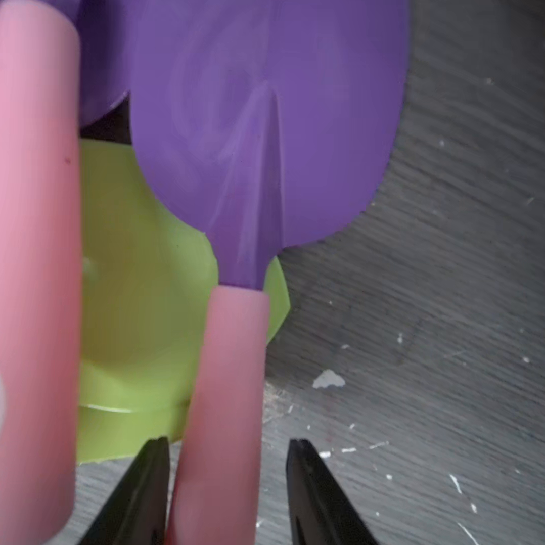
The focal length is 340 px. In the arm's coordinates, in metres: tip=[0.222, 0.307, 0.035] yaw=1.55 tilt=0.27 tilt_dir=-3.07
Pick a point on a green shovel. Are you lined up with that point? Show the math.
Green shovel: pixel (134, 297)
Going straight down, the gripper lands at: (238, 455)
Offset right in the picture ≈ -0.030 m
Offset up in the picture ≈ 0.040 m
Picture right, in the arm's axes = (cos(yaw), sin(yaw)) = (cos(1.55), sin(1.55)) = (0.021, 1.000)
Picture up, in the arm's axes = (-sin(yaw), cos(yaw)) = (-1.000, 0.021)
Move = offset right × picture right + offset up × picture up = -0.030 × (0.021, 1.000) + 0.040 × (-1.000, 0.021) = (-0.041, -0.029) m
Target = tip + move = (0.222, 0.307) + (-0.041, -0.029) = (0.181, 0.278) m
Distance to move = √((-0.041)² + (-0.029)²) = 0.050 m
Lined up (within 0.02 m)? 0.050 ≥ 0.02, so no
